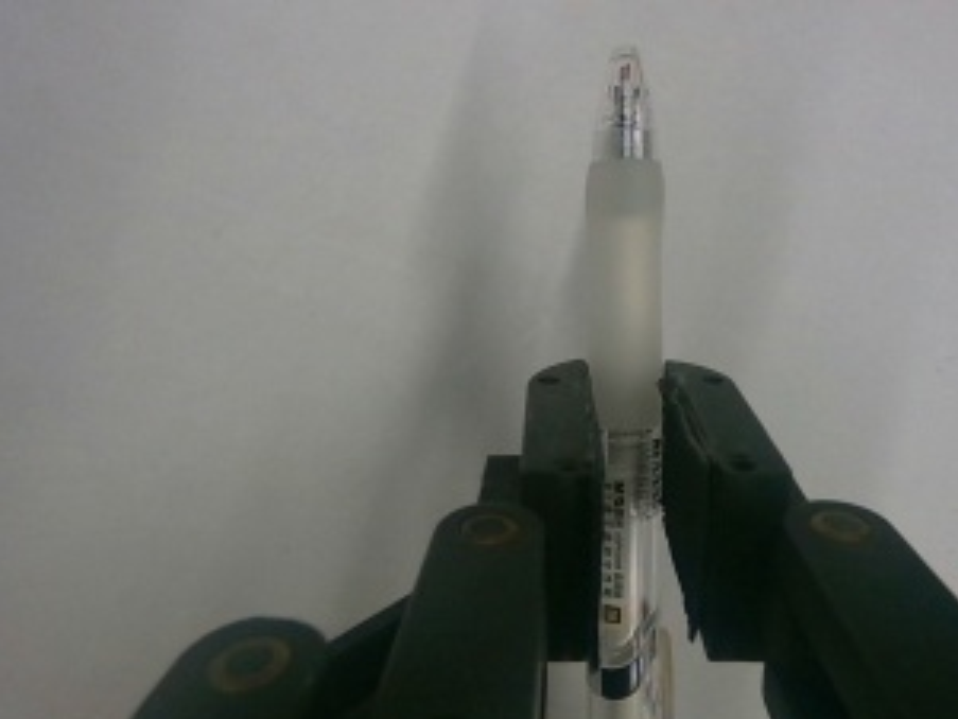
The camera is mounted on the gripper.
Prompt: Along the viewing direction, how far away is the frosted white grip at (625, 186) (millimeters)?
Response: 83 millimeters

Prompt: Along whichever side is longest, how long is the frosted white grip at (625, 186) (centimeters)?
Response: 3.2 centimeters

